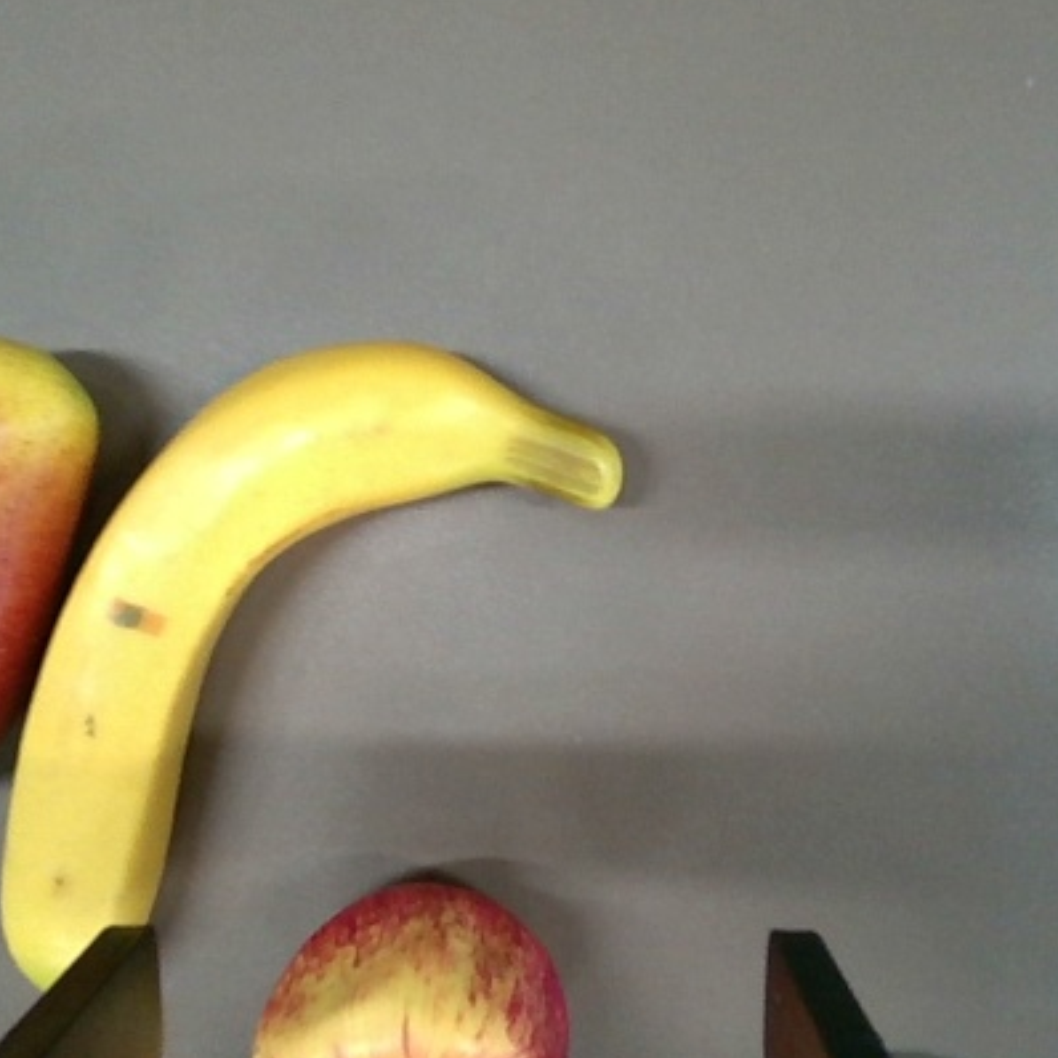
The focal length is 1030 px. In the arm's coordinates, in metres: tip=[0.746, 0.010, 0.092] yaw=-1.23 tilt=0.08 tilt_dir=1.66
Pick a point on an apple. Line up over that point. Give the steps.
Apple: at (410, 1051)
Going straight down, the gripper lands at: (516, 817)
Gap right in the image: about -0.015 m
Gap up in the image: about -0.028 m
Image right, in the arm's axes = (cos(yaw), sin(yaw)) = (cos(-1.23), sin(-1.23)) = (0.334, -0.942)
Image up, in the arm's axes = (-sin(yaw), cos(yaw)) = (0.942, 0.334)
Move = gap right * image right + gap up * image up = -0.015 * (0.334, -0.942) + (-0.028) * (0.942, 0.334) = (-0.031, 0.005) m
Goal = tip + move = (0.746, 0.010) + (-0.031, 0.005) = (0.715, 0.015) m
Distance to move = sqrt((-0.031)^2 + 0.005^2) = 0.031 m
Lined up before the move (within 0.02 m)? 0.031 >= 0.02, so no
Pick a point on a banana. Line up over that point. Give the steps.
Banana: at (200, 612)
Going straight down, the gripper lands at: (516, 817)
Gap right in the image: about -0.065 m
Gap up in the image: about 0.056 m
Image right, in the arm's axes = (cos(yaw), sin(yaw)) = (cos(-1.23), sin(-1.23)) = (0.334, -0.942)
Image up, in the arm's axes = (-sin(yaw), cos(yaw)) = (0.942, 0.334)
Move = gap right * image right + gap up * image up = -0.065 * (0.334, -0.942) + 0.056 * (0.942, 0.334) = (0.031, 0.080) m
Goal = tip + move = (0.746, 0.010) + (0.031, 0.080) = (0.777, 0.090) m
Distance to move = sqrt(0.031^2 + 0.080^2) = 0.086 m
Lined up before the move (within 0.02 m)? 0.086 >= 0.02, so no
